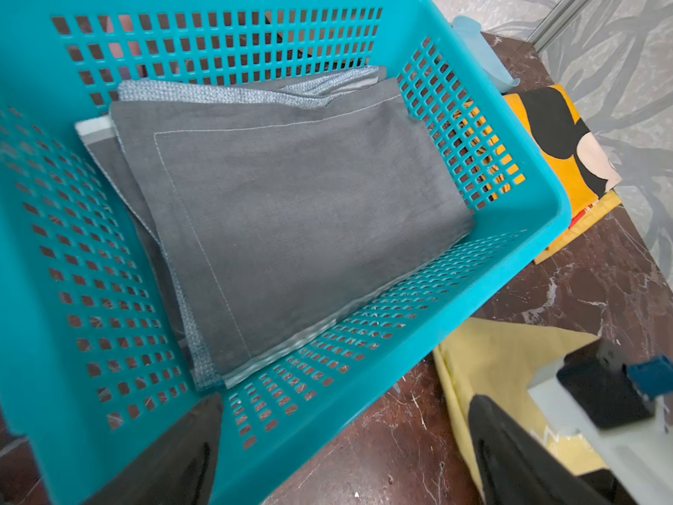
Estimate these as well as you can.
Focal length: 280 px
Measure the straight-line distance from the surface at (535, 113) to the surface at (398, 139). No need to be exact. 13 inches
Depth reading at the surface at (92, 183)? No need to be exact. 8 inches
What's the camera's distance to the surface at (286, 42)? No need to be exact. 9 inches
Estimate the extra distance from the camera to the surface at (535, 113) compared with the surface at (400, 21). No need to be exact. 7 inches
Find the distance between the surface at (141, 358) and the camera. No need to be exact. 6 inches
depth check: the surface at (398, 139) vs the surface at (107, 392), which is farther the surface at (398, 139)
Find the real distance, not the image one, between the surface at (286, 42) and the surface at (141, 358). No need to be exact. 10 inches
